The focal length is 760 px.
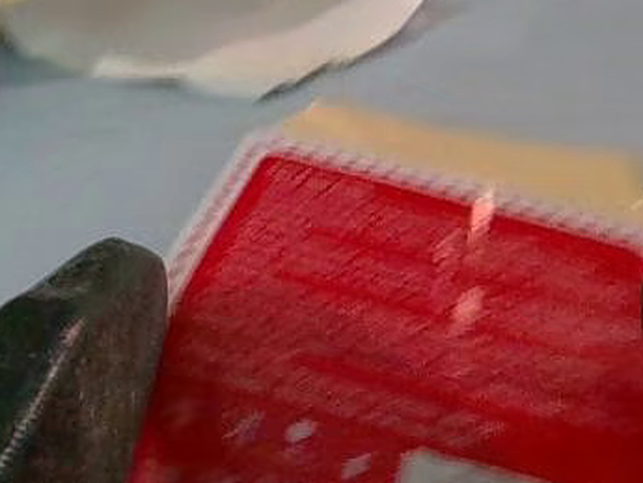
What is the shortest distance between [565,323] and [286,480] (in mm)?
48

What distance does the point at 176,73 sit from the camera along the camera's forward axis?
0.190m

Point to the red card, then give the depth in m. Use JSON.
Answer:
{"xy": [397, 394], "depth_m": 0.106}

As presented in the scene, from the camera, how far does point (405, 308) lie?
11.6 centimetres

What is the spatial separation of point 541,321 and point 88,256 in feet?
0.218

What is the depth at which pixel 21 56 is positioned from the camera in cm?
20.1

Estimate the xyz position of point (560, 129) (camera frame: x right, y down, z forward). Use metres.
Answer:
(0.054, -0.025, 0.169)

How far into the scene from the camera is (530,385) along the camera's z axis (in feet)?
0.353

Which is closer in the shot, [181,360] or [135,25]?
[181,360]

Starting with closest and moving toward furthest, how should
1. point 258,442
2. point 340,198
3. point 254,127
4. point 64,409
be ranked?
point 64,409 < point 258,442 < point 340,198 < point 254,127

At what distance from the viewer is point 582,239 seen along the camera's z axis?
128 millimetres

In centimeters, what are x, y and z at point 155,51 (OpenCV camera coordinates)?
(-4.3, -4.9, 19.4)

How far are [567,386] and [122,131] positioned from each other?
0.379 ft

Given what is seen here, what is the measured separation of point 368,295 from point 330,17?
11.3 centimetres

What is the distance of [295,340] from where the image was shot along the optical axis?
11.2 centimetres

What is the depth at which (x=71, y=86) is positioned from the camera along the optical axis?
0.627 feet

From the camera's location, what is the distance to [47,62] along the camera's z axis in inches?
7.85
